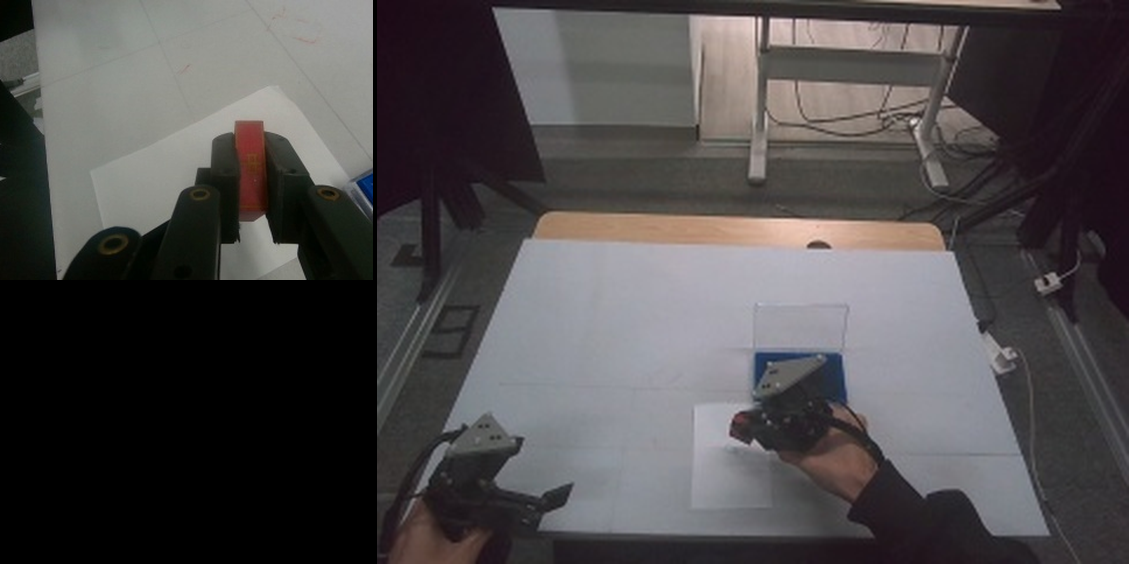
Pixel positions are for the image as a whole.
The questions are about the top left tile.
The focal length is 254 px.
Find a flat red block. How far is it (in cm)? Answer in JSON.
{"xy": [249, 169], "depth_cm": 9.1}
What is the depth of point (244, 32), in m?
0.22
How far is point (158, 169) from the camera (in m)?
0.17
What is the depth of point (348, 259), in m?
0.05
